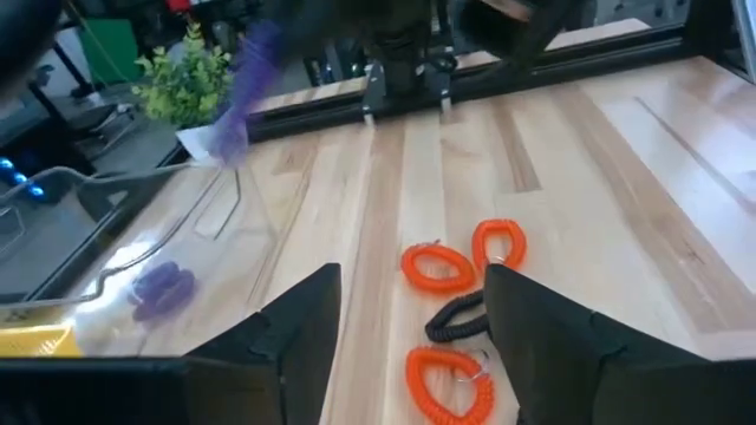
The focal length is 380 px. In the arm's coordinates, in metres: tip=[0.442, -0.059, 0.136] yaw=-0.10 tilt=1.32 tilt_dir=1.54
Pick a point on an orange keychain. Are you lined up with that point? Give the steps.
Orange keychain: pixel (447, 285)
Spot straight below the gripper: below the picture
Error right in the picture ≈ 0.002 m
Error up in the picture ≈ 0.127 m
Picture right, in the arm's axes = (cos(yaw), sin(yaw)) = (cos(-0.10), sin(-0.10)) = (0.995, -0.100)
Picture up, in the arm's axes = (-sin(yaw), cos(yaw)) = (0.100, 0.995)
Move = error right * picture right + error up * picture up = 0.002 * (0.995, -0.100) + 0.127 * (0.100, 0.995) = (0.015, 0.126) m
Target = tip + move = (0.442, -0.059) + (0.015, 0.126) = (0.457, 0.067) m
Length of the move = sqrt(0.015^2 + 0.126^2) = 0.127 m
Lined up (within 0.02 m)? 0.127 >= 0.02, so no
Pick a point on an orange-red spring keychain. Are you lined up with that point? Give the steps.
Orange-red spring keychain: pixel (423, 355)
Spot straight below the gripper: below the picture
Error right in the picture ≈ -0.021 m
Error up in the picture ≈ 0.072 m
Picture right, in the arm's axes = (cos(yaw), sin(yaw)) = (cos(-0.10), sin(-0.10)) = (0.995, -0.100)
Picture up, in the arm's axes = (-sin(yaw), cos(yaw)) = (0.100, 0.995)
Move = error right * picture right + error up * picture up = -0.021 * (0.995, -0.100) + 0.072 * (0.100, 0.995) = (-0.014, 0.074) m
Target = tip + move = (0.442, -0.059) + (-0.014, 0.074) = (0.428, 0.015) m
Length of the move = sqrt((-0.014)^2 + 0.074^2) = 0.075 m
Lined up (within 0.02 m)? 0.075 >= 0.02, so no
